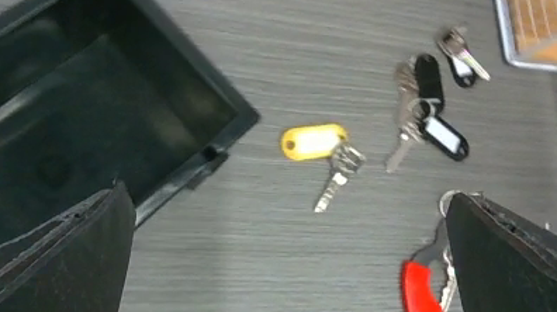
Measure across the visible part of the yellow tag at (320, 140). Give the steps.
Actual size ≈ 4.9 cm
Edge pixels: (281, 145), (348, 138)
Size in pixels = √((348 - 281)² + (145 - 138)²) = 67 px
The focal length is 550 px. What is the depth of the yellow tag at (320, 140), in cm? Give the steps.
Depth = focal length × actual size / size in pixels = 550 × 4.9 / 67 = 40.2 cm
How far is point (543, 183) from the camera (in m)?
0.44
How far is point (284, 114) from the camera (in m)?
0.38
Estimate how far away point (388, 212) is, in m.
0.39
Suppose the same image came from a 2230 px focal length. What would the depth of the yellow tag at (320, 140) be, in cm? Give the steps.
Depth = focal length × actual size / size in pixels = 2230 × 4.9 / 67 = 163.1 cm
